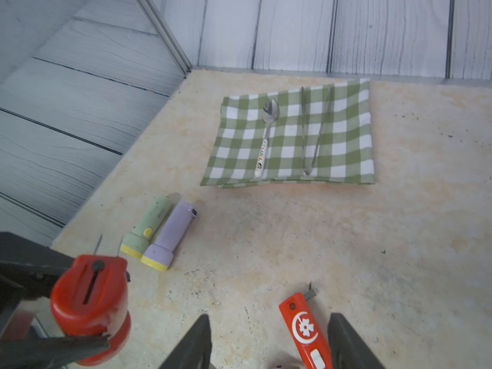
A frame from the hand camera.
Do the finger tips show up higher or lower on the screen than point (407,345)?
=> higher
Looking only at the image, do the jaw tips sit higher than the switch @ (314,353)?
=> yes
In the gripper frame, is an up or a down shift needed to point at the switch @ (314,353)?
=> down
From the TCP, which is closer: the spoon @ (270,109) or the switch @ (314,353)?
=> switch
